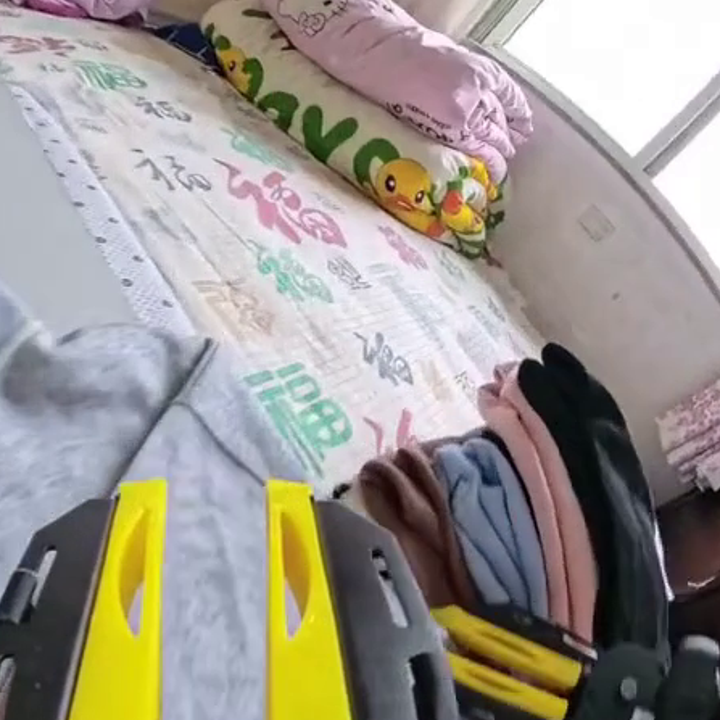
So how far is point (71, 174) from point (337, 453), in centimetres?
48.0 cm
What's the spatial distance between point (361, 205) and point (456, 490), in centimetres?
87.2 cm
Is it more than 71 cm from the camera to point (361, 205)?
yes
How much more distant than point (71, 174) is point (551, 256), in centimetres?
122.7 cm
does point (569, 414) sit closer to the lens than point (181, 643) does
no
